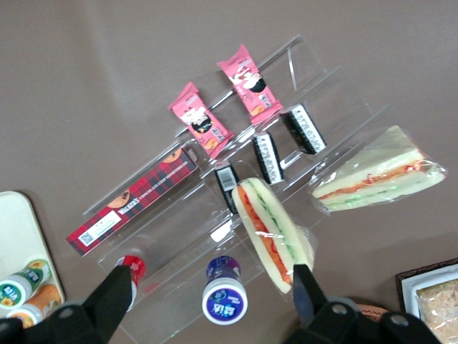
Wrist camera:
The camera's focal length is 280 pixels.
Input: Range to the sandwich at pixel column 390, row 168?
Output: 31.2 cm.
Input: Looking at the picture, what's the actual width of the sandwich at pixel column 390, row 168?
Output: 7.3 cm.
